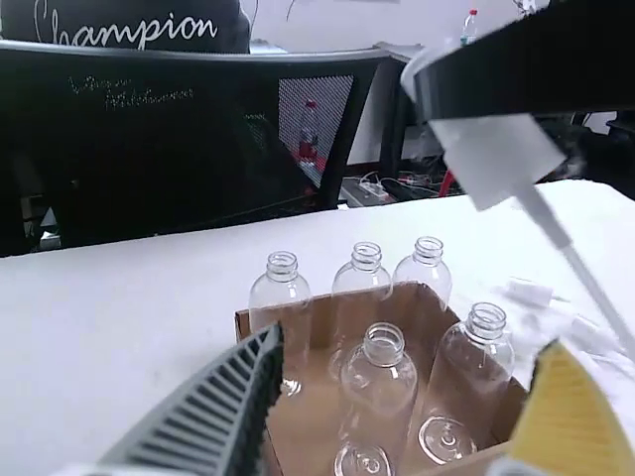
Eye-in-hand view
Give an estimate of the distance between the surface at 394,20 and the surface at 151,286. -> roughly 225.3 cm
Give me the depth of the surface at 120,239. -> roughly 66.8 cm
How far into the scene is the surface at 427,419, counting from the camera? -> roughly 29.9 cm
